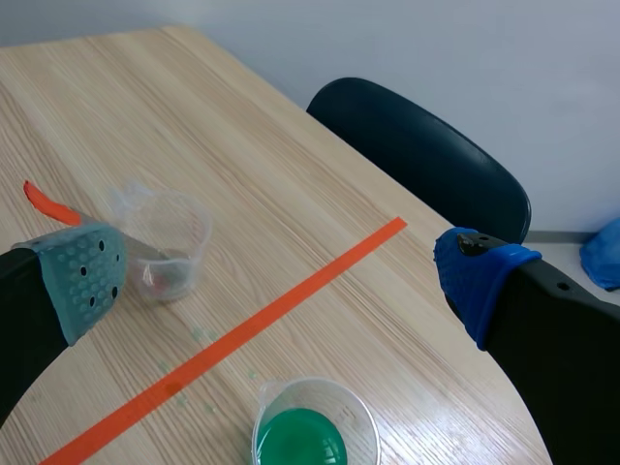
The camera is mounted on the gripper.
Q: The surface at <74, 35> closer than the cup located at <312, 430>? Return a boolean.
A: false
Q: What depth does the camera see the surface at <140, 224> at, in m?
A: 0.458
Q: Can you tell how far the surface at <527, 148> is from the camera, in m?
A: 1.264
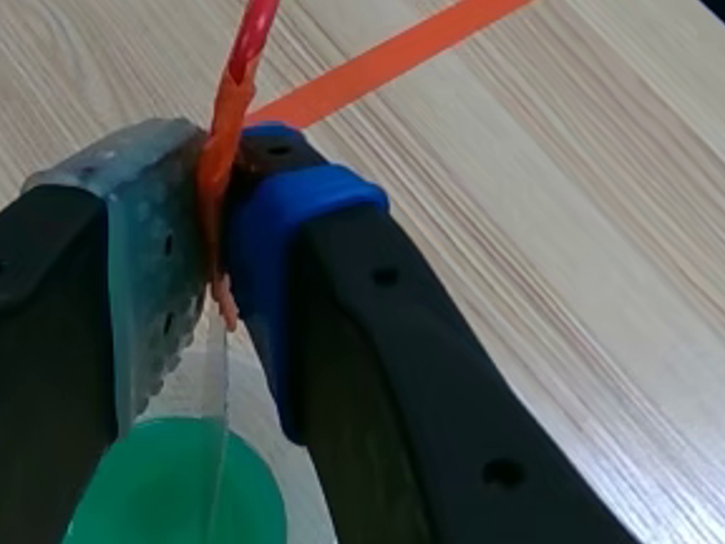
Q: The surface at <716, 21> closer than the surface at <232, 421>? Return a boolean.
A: false
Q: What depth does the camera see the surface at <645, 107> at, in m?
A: 0.508
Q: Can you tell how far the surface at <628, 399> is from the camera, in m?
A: 0.440
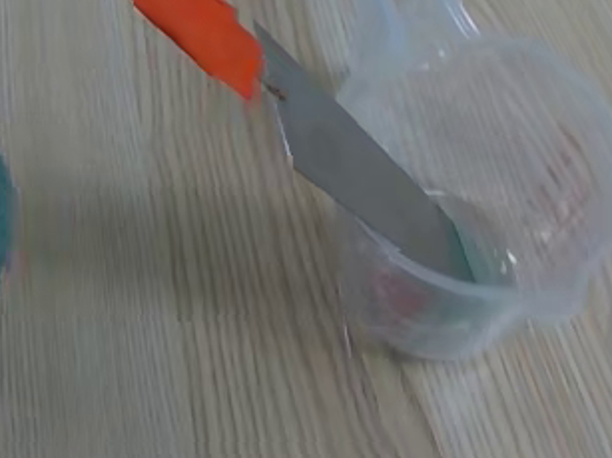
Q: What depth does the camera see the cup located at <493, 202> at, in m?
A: 0.313
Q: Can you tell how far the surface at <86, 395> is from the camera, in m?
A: 0.273
